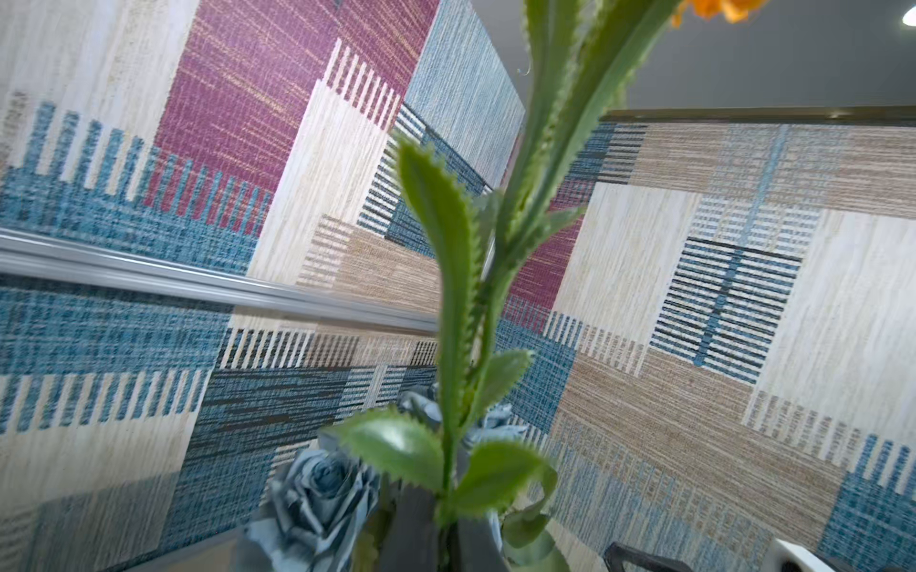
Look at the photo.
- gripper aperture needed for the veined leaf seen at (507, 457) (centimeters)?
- Probably around 1.2 cm.
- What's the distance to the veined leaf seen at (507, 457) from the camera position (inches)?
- 2.6 in, roughly.
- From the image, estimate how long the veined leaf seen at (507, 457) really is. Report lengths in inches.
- Looks like 0.8 in.
